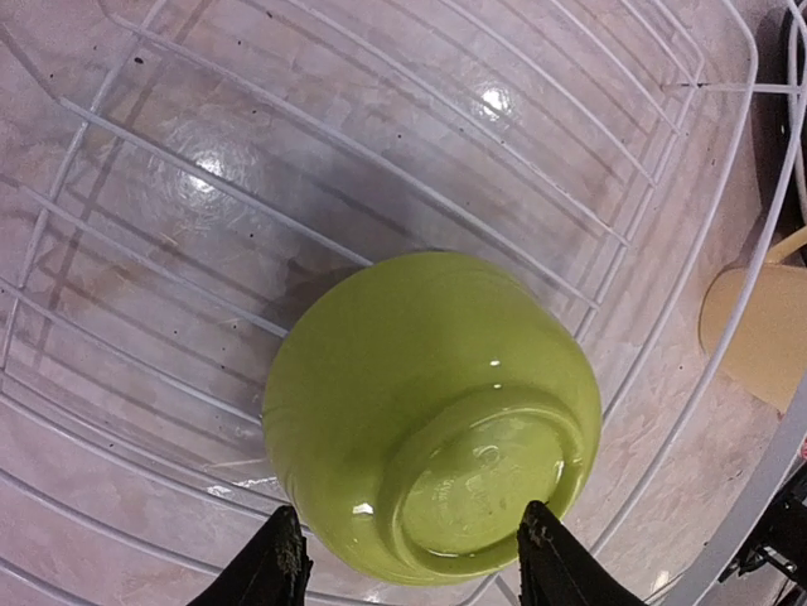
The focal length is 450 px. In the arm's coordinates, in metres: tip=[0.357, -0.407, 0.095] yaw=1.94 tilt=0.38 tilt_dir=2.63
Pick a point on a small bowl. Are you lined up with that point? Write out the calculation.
Small bowl: pixel (433, 403)
Going straight down, the gripper lands at: (405, 514)
Error right in the image: about 0.008 m
Error up in the image: about 0.027 m
Image right, in the arm's axes = (cos(yaw), sin(yaw)) = (cos(1.94), sin(1.94)) = (-0.361, 0.933)
Image up, in the arm's axes = (-sin(yaw), cos(yaw)) = (-0.933, -0.361)
Move = error right * image right + error up * image up = 0.008 * (-0.361, 0.933) + 0.027 * (-0.933, -0.361) = (-0.028, -0.002) m
Goal = tip + move = (0.357, -0.407) + (-0.028, -0.002) = (0.329, -0.409) m
Length of the move = sqrt((-0.028)^2 + (-0.002)^2) = 0.028 m
Lined up (within 0.02 m)? 0.028 >= 0.02, so no
